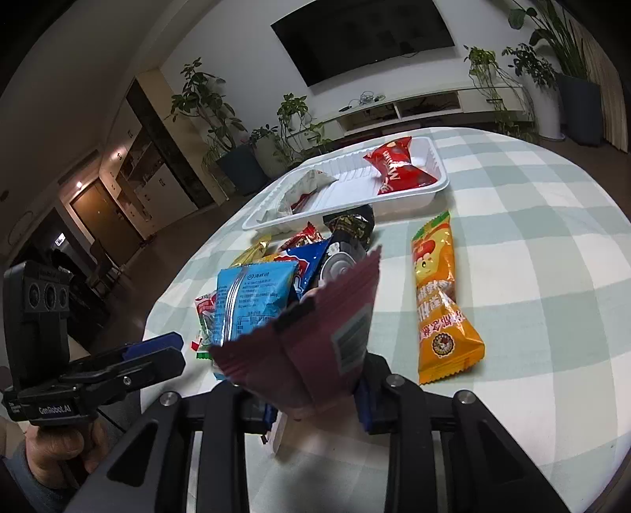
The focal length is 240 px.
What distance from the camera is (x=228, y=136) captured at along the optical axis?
220.4cm

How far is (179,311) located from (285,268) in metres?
0.22

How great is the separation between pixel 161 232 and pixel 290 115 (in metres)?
3.63

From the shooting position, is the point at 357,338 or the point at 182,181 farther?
the point at 182,181

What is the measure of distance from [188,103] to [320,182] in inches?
92.63

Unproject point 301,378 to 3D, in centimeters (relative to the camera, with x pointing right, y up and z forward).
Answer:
(-0.4, -2.9, 6.3)

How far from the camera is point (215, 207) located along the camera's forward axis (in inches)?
119.03

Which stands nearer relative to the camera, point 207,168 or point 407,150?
point 407,150

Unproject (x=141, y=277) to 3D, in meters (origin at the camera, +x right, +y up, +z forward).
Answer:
(-2.444, -0.046, 2.763)

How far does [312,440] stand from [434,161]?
312 millimetres

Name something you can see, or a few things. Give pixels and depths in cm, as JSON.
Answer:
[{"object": "orange bar packet", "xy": [442, 300], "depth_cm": 12.8}, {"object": "pink cartoon packet", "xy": [312, 339], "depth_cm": 5.5}]

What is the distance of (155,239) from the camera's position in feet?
13.05

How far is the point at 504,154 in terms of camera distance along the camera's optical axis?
0.24m

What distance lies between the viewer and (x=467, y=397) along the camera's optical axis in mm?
64

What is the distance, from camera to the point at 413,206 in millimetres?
232

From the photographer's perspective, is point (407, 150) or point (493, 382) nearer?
point (493, 382)

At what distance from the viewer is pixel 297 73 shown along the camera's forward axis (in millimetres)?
1653

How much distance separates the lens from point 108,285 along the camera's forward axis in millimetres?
3074
